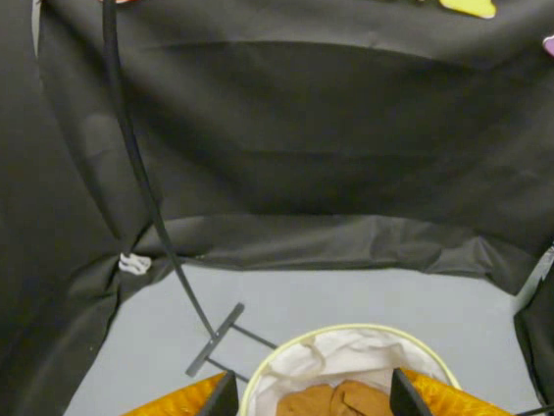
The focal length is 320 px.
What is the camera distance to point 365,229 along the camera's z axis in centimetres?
83.4

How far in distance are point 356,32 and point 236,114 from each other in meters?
0.304

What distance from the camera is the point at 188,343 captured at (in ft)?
2.601

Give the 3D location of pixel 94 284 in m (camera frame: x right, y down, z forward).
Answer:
(-0.589, 0.249, 0.835)

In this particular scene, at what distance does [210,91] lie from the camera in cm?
59.2

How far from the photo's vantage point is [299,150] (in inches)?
26.55

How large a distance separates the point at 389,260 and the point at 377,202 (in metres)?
0.270

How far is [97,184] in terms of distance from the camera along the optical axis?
0.736 m

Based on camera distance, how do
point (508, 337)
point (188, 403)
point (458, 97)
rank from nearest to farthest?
point (188, 403), point (458, 97), point (508, 337)

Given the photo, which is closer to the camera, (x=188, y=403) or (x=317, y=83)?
(x=188, y=403)

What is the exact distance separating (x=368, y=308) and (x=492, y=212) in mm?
491

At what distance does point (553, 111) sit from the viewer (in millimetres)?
460

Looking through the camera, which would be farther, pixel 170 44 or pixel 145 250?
pixel 145 250

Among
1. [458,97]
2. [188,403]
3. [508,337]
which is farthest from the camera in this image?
[508,337]

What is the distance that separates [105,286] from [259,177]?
63.8 cm

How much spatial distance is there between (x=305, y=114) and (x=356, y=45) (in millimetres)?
192

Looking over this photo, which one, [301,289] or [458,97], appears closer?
[458,97]

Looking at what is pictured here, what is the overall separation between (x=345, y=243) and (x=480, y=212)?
1.338 feet

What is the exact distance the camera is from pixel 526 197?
629mm

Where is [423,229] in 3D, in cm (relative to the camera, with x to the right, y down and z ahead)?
(41.4, 6.2, 80.9)

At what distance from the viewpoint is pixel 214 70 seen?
0.558 meters

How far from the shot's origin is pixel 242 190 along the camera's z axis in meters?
0.782

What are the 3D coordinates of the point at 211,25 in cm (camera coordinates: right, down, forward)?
(-14.1, -40.4, 49.5)
